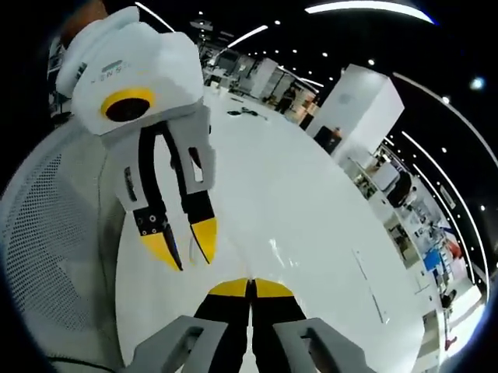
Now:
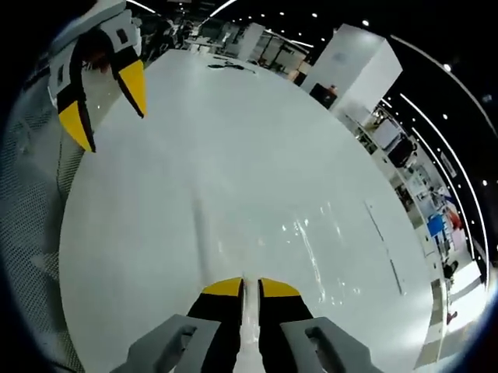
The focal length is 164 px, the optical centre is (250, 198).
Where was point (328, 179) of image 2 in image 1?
[322, 231]
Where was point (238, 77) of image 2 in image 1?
[253, 124]
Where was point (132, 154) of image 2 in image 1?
[176, 205]
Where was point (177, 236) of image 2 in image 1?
[215, 272]
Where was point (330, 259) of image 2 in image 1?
[317, 293]
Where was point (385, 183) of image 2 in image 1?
[378, 227]
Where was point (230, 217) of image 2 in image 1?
[249, 261]
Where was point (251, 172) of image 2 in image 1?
[264, 228]
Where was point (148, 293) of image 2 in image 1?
[194, 308]
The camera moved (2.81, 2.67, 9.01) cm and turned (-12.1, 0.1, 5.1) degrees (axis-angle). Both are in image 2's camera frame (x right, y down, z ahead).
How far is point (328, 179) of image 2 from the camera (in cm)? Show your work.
Same point in image 1: (322, 231)
Lens distortion: too large to triangulate
Depth ≈ 33.2 cm
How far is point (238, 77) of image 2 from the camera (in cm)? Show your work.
Same point in image 1: (253, 124)
Lens distortion: too large to triangulate
Depth ≈ 58.7 cm
